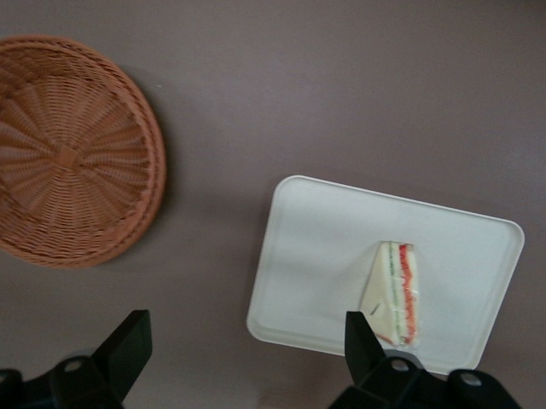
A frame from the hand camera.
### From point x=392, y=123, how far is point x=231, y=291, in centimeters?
~34.2 centimeters

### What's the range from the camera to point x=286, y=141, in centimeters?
~46.6 centimeters

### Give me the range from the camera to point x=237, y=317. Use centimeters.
~51.9 centimeters

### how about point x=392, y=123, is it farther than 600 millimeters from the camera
nope

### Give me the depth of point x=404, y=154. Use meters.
~0.469 meters

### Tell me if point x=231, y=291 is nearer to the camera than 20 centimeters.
nope

